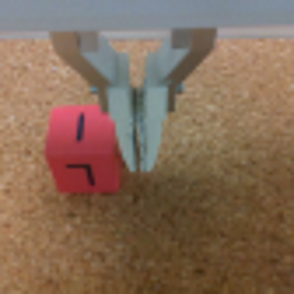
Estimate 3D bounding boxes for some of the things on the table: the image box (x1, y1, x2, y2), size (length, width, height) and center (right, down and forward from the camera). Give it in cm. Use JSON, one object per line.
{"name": "red cube", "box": [46, 105, 122, 192], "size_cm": [3.5, 3.4, 3.6], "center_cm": [-3.2, 0.2, 20.2]}

